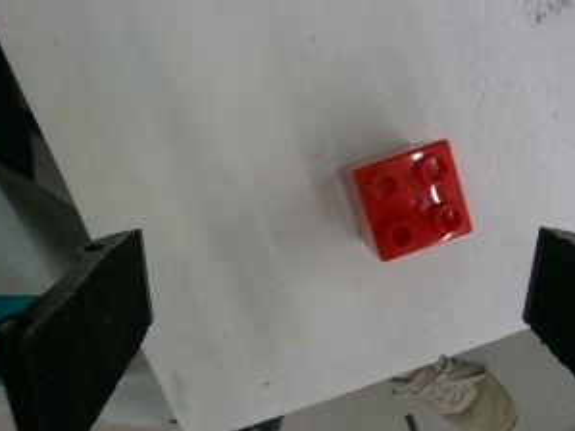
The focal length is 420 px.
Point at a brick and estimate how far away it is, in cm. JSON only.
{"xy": [408, 199], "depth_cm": 13.4}
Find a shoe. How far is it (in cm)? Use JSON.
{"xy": [458, 391], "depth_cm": 62.5}
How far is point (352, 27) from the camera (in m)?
0.163
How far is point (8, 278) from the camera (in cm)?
25.5
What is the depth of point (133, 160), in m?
0.167
